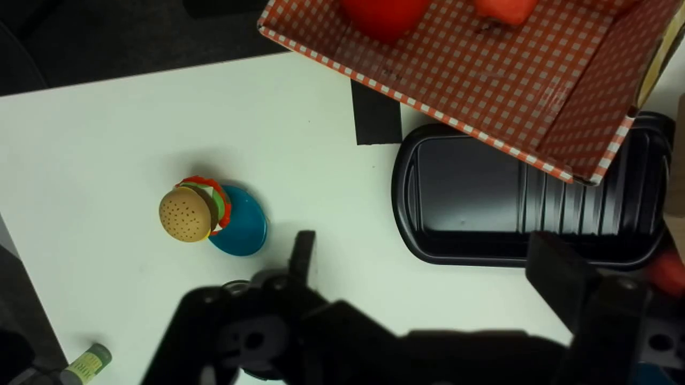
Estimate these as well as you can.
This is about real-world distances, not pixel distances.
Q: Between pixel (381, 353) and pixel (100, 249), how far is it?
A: 64.0 centimeters
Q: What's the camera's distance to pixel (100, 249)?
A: 59.6 centimeters
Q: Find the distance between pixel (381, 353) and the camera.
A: 8.1 centimeters
